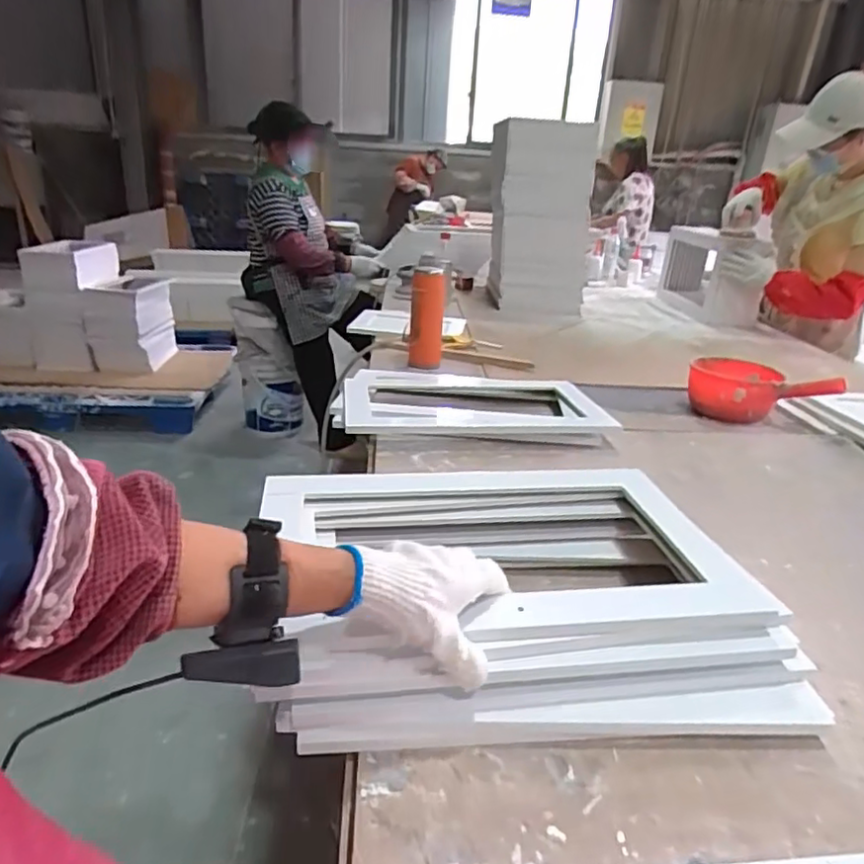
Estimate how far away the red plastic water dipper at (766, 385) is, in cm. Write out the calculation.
Edge pixels: (688, 371), (844, 393)
Physical span ≈ 30.1 cm
Span in the image = √((844 - 688)² + (393 - 371)²) = 158 px
Focal length ≈ 630 px
Distance from the camera = focal length × physical span / span in the image = 630 × 30.1 / 158 = 120.0 cm
